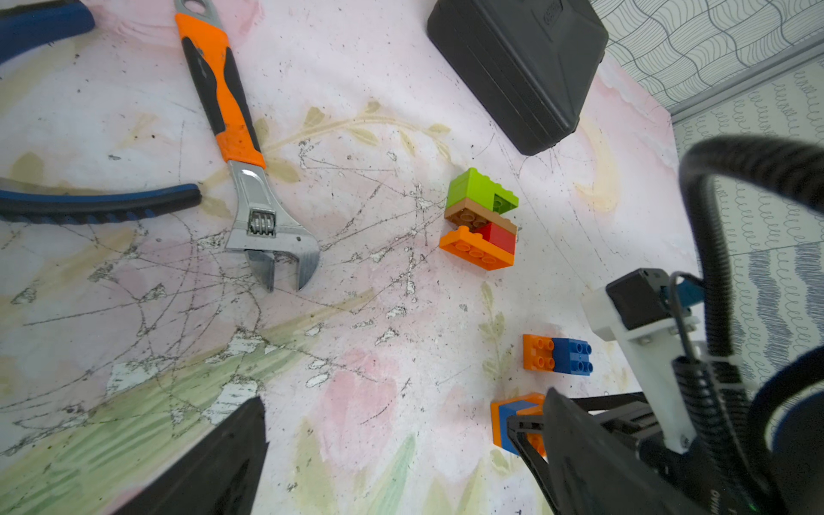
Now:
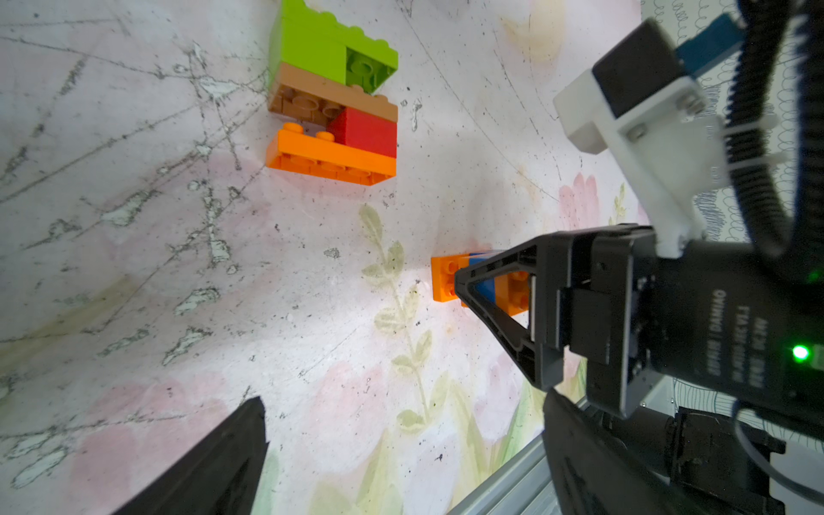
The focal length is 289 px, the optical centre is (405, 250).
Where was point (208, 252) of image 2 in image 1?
[406, 287]
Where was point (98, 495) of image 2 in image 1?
[332, 411]
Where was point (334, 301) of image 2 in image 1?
[461, 339]
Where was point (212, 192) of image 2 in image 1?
[413, 254]
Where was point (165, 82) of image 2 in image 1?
[405, 198]
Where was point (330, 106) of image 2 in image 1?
[479, 220]
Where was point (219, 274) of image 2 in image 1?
[408, 300]
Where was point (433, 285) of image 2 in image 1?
[523, 354]
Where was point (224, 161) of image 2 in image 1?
[421, 239]
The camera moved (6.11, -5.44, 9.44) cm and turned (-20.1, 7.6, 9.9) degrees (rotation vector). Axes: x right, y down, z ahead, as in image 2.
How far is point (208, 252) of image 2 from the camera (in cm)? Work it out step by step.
In image 1: (406, 287)
Lens distortion: small
Corrected for the turn = (406, 287) rotated by (20.1, -7.6, -9.9) degrees = (364, 187)
Shift in x = 364 - 208 = 156 px
Pixels from centre = 364 - 405 = -41 px
Depth = (focal length * move right - pixels from centre * move ahead) / shift = (289 * 6.11 - (-41) * 9.44) / 156 = (1765.79 - (-387.04)) / 156 = 2152.83 / 156 = 13.8 cm
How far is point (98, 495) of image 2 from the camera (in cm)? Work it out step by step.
In image 1: (332, 411)
Lens distortion: small, but non-square pixels can throw off triangulation
Estimated depth ≈ 11.8 cm
